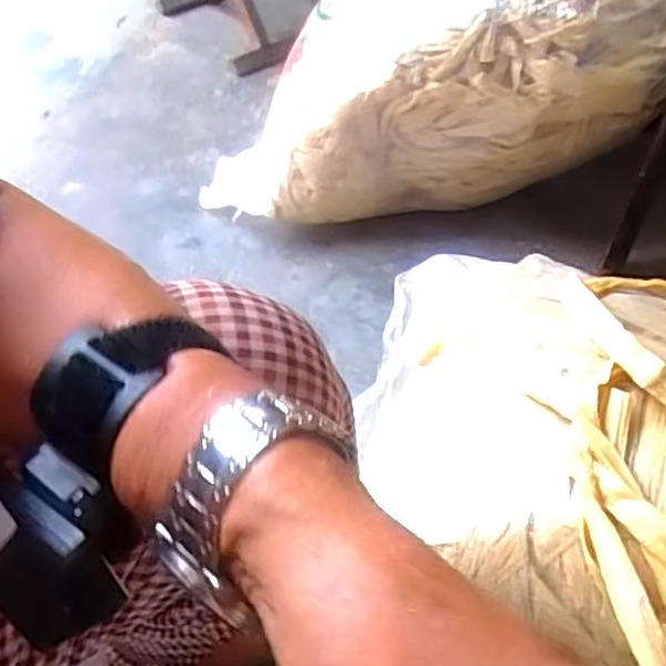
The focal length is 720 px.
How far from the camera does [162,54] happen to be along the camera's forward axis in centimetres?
127.8

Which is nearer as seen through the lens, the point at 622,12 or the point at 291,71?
the point at 622,12

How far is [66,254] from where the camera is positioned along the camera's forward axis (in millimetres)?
253

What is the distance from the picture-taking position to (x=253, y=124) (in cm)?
116.0

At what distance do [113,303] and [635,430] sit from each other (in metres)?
0.42

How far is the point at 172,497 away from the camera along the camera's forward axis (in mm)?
193

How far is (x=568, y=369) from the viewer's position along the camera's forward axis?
57.0 centimetres

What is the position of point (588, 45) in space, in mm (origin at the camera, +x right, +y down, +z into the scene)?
(266, -298, 764)

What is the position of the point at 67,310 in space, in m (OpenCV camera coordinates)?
(-0.086, -0.007, 0.233)

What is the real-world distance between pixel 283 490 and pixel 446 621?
1.92 inches

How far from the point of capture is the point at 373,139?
2.836ft

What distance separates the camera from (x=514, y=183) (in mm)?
929

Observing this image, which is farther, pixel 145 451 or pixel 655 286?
pixel 655 286

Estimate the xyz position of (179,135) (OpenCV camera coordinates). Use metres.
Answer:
(-0.239, -0.306, 1.142)

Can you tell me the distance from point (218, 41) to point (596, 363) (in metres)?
1.03

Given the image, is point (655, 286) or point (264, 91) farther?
point (264, 91)

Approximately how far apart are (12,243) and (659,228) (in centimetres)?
95.5

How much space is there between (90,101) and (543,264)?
0.81 m

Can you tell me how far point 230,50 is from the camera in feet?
4.32

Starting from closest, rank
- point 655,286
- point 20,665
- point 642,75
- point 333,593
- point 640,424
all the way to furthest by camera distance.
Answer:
point 333,593, point 20,665, point 640,424, point 655,286, point 642,75

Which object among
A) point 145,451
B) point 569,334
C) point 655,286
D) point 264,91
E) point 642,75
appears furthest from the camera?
point 264,91

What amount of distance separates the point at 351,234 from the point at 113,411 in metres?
0.81

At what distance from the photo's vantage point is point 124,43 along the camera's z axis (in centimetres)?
131.4
